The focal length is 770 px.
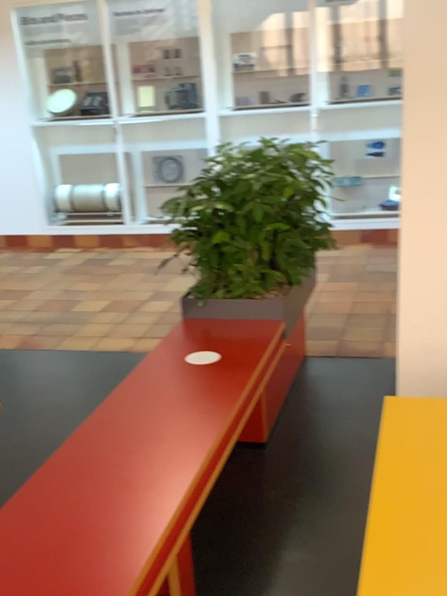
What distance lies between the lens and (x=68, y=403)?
3.86 m

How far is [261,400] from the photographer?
3.14 metres

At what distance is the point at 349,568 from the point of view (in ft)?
8.02

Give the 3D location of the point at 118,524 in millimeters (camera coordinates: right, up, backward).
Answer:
(-278, -602, -2024)

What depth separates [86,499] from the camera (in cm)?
215

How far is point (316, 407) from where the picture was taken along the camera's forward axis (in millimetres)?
3620

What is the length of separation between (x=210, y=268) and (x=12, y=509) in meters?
1.78

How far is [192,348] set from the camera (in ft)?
10.7

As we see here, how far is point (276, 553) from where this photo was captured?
2.57 metres

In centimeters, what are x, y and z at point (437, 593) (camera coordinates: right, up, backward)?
(47, -65, -165)

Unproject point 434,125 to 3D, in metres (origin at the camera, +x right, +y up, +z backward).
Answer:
(0.87, 0.71, -3.24)

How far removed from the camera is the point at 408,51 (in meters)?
3.19

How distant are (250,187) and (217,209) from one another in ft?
0.61

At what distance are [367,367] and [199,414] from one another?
1.61 m

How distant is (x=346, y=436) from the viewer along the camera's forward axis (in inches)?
130
